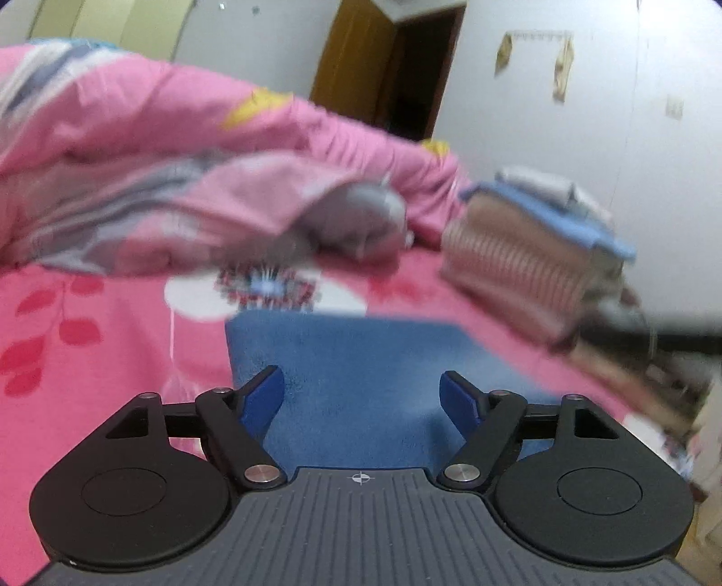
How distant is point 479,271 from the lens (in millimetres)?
543

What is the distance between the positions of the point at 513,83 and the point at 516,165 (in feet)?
1.58

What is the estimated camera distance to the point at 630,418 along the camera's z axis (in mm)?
297

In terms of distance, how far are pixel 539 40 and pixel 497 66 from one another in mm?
308

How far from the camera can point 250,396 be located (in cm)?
10.8

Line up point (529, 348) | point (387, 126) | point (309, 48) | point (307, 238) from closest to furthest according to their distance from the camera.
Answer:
point (529, 348)
point (307, 238)
point (309, 48)
point (387, 126)

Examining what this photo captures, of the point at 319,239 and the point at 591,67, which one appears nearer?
the point at 319,239

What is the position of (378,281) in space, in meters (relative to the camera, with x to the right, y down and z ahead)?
(0.023, -0.021, 0.528)

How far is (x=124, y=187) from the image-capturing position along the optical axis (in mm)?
319

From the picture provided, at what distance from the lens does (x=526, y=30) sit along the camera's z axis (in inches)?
49.22

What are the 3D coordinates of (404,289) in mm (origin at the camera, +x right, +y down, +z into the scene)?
(65, -9, 531)

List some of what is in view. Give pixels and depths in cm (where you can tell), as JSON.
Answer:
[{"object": "rumpled pink quilt", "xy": [181, 171], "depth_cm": 37.1}, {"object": "folded blue cloth", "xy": [361, 360]}, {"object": "pink flowered bed sheet", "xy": [90, 324], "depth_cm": 23.5}]

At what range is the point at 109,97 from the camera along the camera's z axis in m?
0.25

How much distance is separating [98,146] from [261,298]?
284mm

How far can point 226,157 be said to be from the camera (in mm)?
418

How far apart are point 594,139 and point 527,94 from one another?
44.4 centimetres

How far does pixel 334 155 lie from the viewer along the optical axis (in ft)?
1.80

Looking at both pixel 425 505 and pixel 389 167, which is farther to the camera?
pixel 389 167
